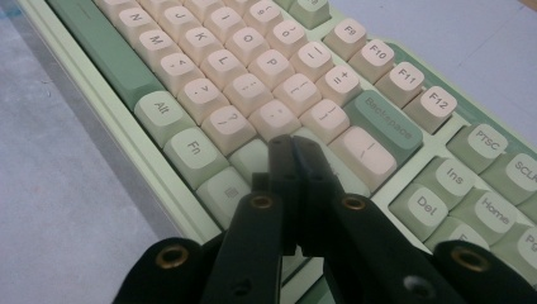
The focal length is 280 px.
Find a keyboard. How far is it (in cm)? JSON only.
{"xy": [205, 76], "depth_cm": 13.2}
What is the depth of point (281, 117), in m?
0.12
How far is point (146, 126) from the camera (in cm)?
11.5
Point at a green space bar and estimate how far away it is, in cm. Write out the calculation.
Location: (129, 76)
Edge pixels: (90, 57), (119, 34)
Span in the image = sqrt((119 - 90)**2 + (57 - 34)**2) = 37 px
Actual span ~ 1.7 cm
Depth = focal length * actual span / span in the image = 280 * 1.7 / 37 = 12.9 cm
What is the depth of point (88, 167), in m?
0.13
